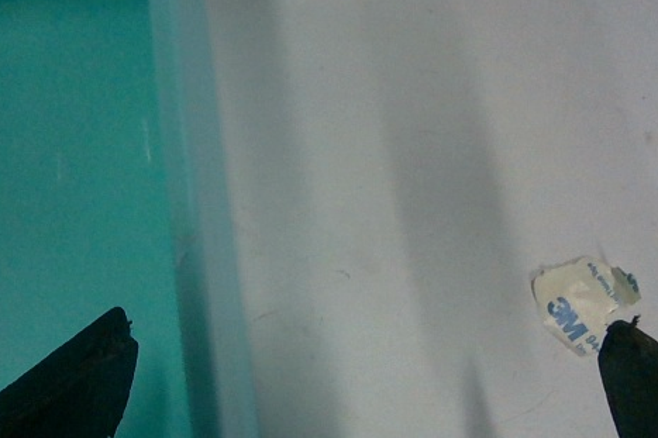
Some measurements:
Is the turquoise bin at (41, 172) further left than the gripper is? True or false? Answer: true
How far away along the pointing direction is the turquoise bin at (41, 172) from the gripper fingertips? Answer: approx. 7.9 cm
